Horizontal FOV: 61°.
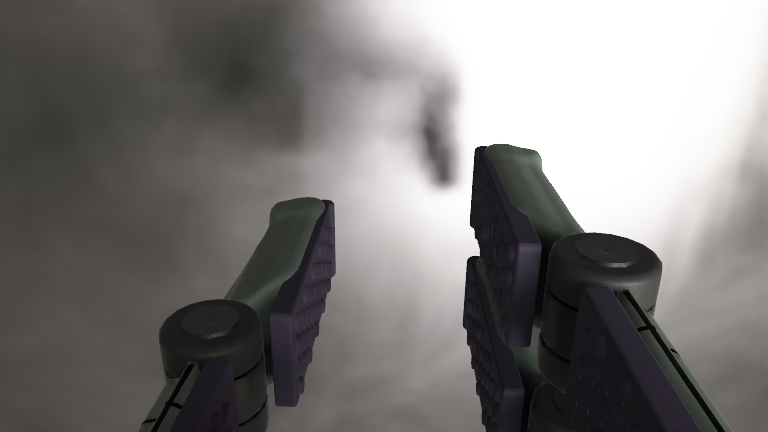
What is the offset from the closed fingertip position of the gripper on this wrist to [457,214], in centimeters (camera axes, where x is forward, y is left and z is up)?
(6.3, -1.8, 1.3)

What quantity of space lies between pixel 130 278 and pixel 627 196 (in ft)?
0.498

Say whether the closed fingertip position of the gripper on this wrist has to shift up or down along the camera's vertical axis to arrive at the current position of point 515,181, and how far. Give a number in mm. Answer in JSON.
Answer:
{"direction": "up", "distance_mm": 18}

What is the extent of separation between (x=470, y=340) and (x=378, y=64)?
0.079 metres

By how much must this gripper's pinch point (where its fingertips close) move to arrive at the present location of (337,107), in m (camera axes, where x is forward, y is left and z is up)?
(0.049, 0.016, 0.042)

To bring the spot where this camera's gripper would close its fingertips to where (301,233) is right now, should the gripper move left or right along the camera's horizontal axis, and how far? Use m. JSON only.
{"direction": "left", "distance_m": 0.019}

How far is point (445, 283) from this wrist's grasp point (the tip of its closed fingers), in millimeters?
74

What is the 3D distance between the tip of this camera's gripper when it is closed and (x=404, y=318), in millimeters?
80

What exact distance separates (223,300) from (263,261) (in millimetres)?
15

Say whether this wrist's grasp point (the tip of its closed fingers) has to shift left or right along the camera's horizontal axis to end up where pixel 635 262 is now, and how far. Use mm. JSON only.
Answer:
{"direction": "right", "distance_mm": 30}

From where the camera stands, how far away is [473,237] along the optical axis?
0.196 m

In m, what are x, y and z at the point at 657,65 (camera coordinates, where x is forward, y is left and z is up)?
(0.176, -0.074, 0.041)

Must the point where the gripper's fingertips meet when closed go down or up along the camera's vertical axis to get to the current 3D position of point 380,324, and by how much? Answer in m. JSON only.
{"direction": "down", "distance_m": 0.023}

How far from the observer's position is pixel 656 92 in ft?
0.586

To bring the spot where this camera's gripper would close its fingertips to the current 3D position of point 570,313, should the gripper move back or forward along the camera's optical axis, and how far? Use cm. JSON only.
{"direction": "back", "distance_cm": 4.3}

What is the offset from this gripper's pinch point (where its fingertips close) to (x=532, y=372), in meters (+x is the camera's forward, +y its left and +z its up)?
(-0.020, -0.022, -0.014)

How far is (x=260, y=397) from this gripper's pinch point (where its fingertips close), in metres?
0.041

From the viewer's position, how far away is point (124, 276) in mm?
199

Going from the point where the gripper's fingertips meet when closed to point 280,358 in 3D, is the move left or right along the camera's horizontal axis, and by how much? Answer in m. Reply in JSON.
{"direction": "left", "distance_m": 0.020}

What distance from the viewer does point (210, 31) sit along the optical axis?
6.71 inches
